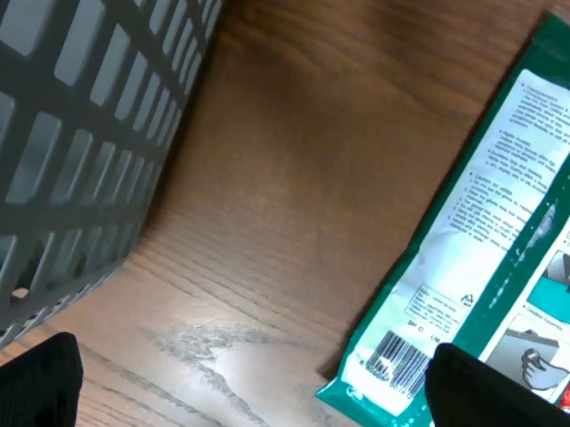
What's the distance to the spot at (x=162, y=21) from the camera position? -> around 16.6 cm
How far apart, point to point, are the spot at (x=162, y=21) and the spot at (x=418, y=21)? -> around 20.4 cm
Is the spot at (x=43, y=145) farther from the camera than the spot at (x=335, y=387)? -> no
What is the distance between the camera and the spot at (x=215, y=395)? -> around 29.4 cm
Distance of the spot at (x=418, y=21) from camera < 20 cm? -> no
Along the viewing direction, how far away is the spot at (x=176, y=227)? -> around 29.7 cm
